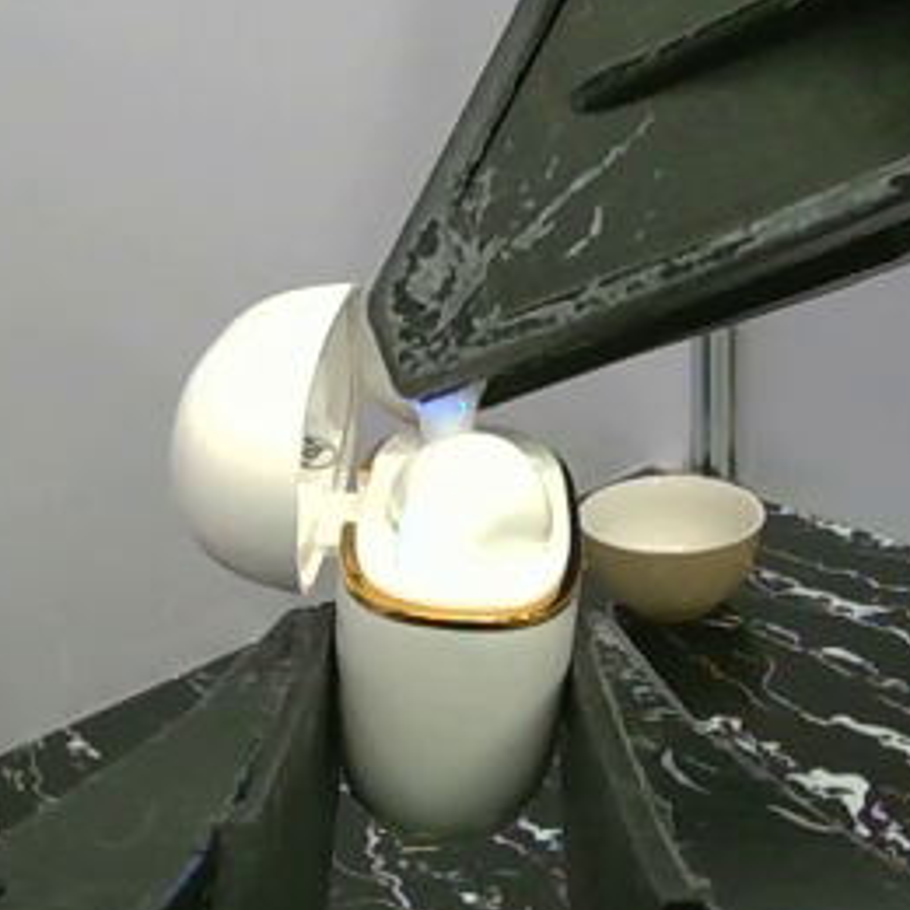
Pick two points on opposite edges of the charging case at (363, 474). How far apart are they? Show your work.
Real size ≈ 5.1 cm
Endpoints: (257, 304), (544, 765)
Size in the image = √((544 − 257)² + (765 − 304)²) = 543 px
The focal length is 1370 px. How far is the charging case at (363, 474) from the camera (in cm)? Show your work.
Depth = focal length × real size ÷ size in the image = 1370 × 5.1 ÷ 543 = 12.9 cm
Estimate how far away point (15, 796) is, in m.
0.727
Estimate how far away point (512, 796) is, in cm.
12.7
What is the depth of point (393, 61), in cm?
82.5
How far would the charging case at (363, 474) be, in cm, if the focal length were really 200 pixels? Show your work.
Depth = focal length × real size ÷ size in the image = 200 × 5.1 ÷ 543 = 1.9 cm
